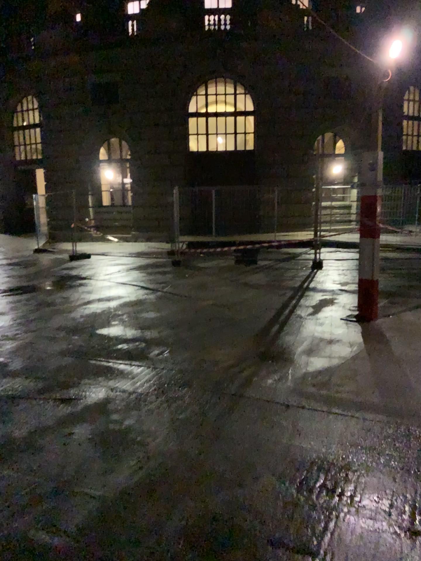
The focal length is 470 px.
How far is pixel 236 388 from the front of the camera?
11.7ft

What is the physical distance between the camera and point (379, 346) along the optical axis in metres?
4.59

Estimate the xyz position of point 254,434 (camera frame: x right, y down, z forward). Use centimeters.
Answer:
(27, 97, 285)

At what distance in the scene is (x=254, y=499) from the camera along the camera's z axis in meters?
2.22

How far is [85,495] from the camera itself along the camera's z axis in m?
2.25

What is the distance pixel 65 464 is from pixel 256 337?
107 inches

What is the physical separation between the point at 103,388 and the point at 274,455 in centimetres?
153

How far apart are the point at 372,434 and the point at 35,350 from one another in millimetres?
3111

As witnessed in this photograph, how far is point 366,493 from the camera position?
2273 mm

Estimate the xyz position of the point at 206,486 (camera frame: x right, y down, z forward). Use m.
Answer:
(-0.02, 1.06, 2.32)

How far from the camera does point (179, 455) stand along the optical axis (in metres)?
2.61

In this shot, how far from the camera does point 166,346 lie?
4.61 meters

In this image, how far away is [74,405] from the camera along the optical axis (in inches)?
129

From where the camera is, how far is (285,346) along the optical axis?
4590 mm

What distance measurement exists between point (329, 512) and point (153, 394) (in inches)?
65.0

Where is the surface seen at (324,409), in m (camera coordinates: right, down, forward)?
(0.78, 0.92, 3.18)

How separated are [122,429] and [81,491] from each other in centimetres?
66
